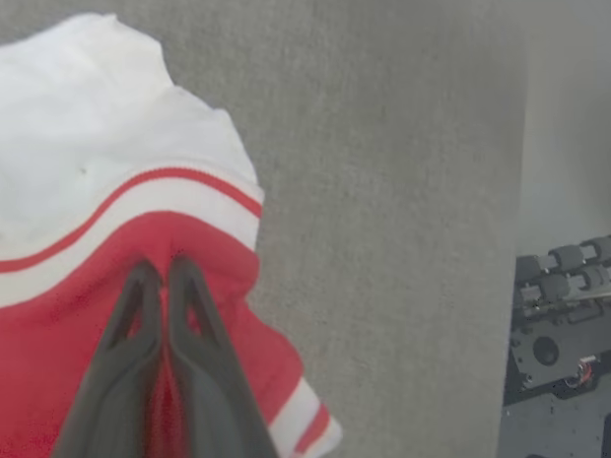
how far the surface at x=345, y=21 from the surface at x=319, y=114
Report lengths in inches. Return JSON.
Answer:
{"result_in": 2.0}
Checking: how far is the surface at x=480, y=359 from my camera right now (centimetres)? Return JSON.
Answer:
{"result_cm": 21.3}
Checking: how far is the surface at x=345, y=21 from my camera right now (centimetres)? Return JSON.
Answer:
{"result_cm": 23.0}
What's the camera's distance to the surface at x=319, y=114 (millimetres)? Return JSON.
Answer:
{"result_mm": 211}
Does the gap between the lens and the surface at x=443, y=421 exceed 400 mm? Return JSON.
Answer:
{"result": false}
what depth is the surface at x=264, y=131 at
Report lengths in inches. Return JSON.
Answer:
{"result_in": 7.8}
